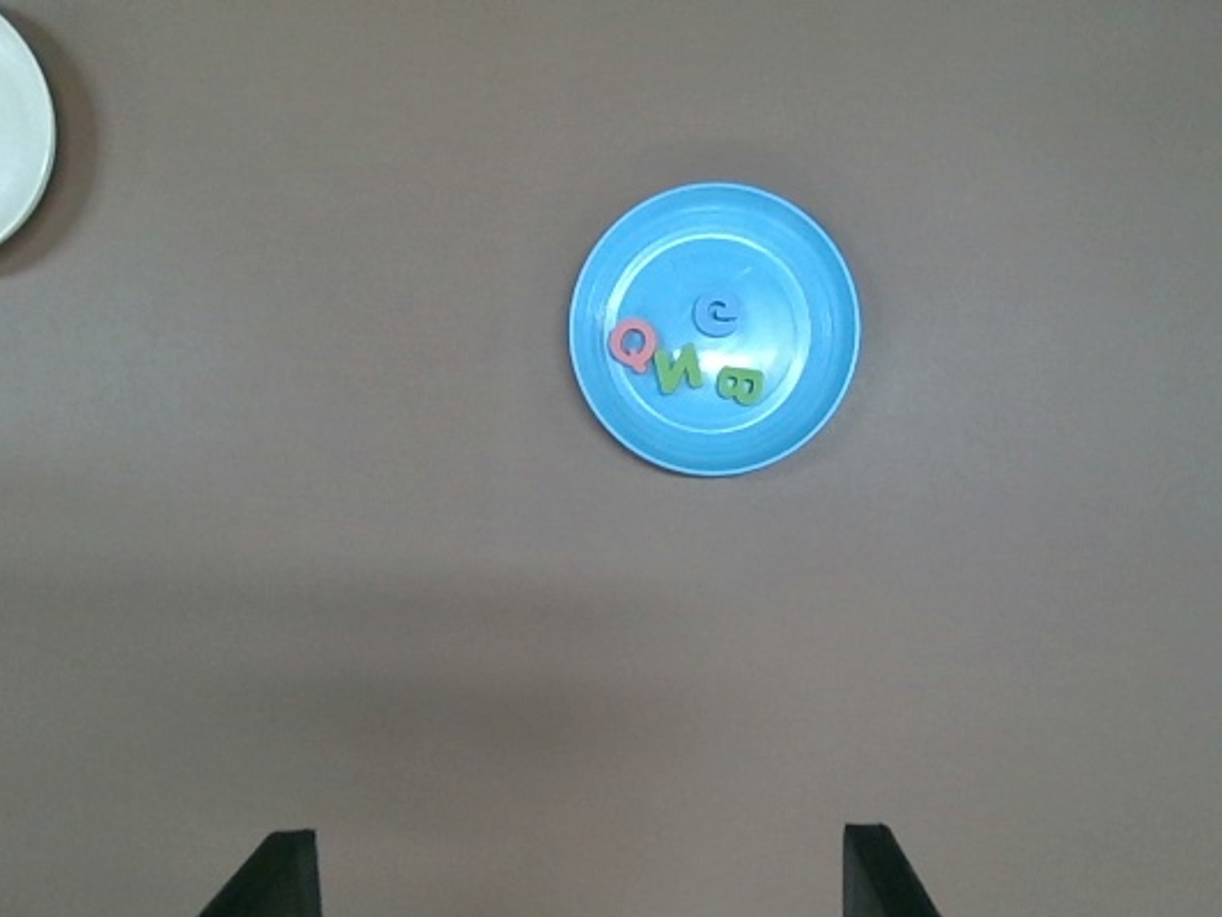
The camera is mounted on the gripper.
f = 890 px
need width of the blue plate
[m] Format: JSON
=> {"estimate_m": 0.197}
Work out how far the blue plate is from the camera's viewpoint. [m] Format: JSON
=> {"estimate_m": 0.620}
